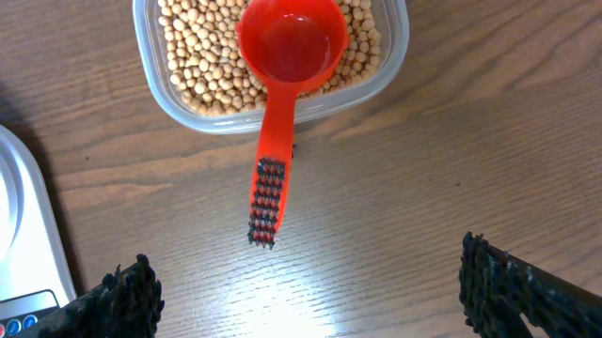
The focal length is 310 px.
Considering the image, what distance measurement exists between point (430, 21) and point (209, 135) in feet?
0.670

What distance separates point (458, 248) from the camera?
0.250m

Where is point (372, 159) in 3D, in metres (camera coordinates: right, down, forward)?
(0.061, -0.007, 0.250)

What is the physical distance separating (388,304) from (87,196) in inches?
10.63

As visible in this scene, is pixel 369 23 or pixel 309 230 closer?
pixel 369 23

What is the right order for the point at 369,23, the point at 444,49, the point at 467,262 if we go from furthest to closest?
1. the point at 444,49
2. the point at 369,23
3. the point at 467,262

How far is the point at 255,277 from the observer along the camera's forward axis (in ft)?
0.835

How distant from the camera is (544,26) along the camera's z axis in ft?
0.803

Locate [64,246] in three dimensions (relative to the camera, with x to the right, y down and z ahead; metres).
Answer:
(-0.200, 0.068, 0.258)

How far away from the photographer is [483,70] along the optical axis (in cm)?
24.7

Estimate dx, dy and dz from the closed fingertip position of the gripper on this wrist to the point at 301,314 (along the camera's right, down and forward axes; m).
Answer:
(0.003, 0.088, 0.159)

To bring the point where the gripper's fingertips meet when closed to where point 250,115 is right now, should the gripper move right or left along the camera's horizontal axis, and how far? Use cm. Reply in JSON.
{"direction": "left", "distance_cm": 2.9}

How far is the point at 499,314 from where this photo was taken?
80mm

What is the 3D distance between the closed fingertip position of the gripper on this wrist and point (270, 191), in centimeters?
8.1

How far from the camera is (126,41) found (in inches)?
9.98

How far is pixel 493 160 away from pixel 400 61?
13.6 cm

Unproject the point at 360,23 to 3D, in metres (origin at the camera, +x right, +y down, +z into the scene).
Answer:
(0.041, -0.095, 0.200)

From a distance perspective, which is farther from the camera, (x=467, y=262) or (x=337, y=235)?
(x=337, y=235)

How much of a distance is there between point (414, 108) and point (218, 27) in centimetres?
16.1

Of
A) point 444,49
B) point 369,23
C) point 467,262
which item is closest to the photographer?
point 467,262

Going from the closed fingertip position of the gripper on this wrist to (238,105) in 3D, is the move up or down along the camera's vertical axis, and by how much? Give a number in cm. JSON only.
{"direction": "up", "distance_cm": 7.5}

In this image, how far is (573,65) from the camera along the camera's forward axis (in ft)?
0.803

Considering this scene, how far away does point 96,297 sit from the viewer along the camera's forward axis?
6.9cm

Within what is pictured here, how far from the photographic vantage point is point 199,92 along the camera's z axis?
0.195m

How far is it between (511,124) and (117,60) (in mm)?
331

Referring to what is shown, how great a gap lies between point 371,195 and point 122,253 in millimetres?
215
